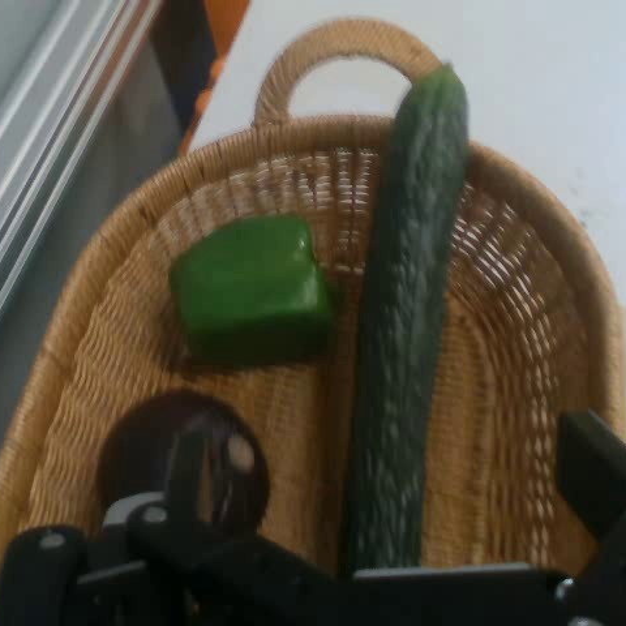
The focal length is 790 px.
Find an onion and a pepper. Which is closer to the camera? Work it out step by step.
Onion: at (144, 450), depth ≈ 35.3 cm
Pepper: at (253, 291), depth ≈ 39.5 cm
Compare the depths: 35.3 < 39.5
Closer to the camera: onion
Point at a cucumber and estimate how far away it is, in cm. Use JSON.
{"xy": [410, 327], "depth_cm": 35.3}
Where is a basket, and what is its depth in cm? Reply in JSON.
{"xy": [118, 249], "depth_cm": 42.5}
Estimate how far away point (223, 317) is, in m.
0.393
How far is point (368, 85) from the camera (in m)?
0.558
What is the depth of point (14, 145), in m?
0.616
